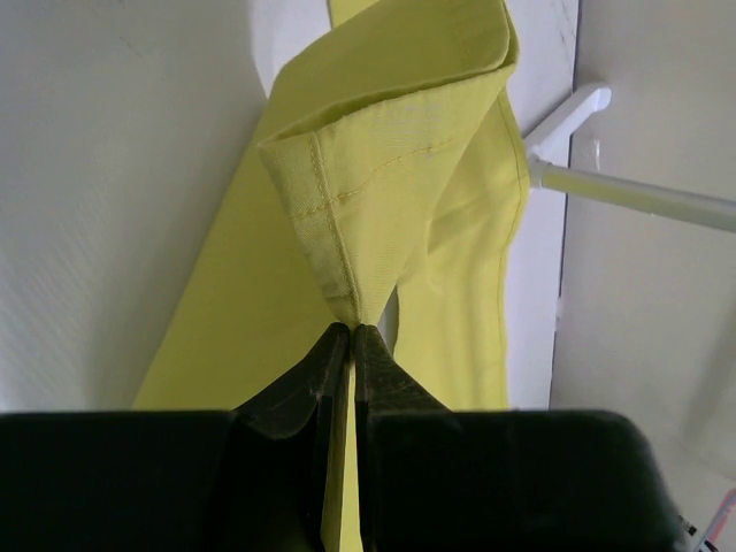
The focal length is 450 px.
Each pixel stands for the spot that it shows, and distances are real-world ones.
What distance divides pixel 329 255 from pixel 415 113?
0.047 m

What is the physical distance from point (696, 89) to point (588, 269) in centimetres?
29.6

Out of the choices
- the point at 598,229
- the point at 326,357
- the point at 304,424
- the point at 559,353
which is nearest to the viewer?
the point at 304,424

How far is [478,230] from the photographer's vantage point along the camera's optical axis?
428mm

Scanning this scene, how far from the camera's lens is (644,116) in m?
0.520

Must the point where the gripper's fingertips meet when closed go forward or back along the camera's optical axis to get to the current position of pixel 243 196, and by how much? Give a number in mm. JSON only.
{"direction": "forward", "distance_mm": 92}

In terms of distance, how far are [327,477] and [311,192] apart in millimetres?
72

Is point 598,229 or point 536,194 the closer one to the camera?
point 536,194

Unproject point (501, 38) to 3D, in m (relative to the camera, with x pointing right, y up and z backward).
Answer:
(0.039, 0.073, -0.134)

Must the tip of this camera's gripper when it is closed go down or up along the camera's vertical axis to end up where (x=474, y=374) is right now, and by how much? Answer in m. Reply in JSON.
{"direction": "down", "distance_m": 0.101}

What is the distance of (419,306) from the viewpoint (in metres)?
0.411

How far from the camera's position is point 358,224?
13.1 cm

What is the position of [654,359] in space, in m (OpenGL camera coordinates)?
(0.452, -0.122, -0.710)

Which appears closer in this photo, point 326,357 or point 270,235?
point 326,357

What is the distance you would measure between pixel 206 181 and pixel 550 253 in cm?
53.2

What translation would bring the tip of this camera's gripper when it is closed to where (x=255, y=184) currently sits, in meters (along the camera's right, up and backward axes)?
(-0.056, 0.068, -0.090)

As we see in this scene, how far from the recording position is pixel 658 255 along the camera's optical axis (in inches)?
23.85

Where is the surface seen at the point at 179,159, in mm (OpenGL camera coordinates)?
(-100, 64, -233)

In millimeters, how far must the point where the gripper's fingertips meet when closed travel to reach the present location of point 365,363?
45

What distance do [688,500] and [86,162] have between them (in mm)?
1080

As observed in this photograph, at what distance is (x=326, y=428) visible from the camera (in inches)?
3.15

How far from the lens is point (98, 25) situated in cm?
19.1

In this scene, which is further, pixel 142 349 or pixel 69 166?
pixel 142 349

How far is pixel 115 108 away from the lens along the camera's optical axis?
8.07 inches

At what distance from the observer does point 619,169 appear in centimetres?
57.7

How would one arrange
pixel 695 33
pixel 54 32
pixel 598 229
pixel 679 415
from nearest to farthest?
1. pixel 54 32
2. pixel 695 33
3. pixel 598 229
4. pixel 679 415

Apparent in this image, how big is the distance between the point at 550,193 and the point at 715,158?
0.175m
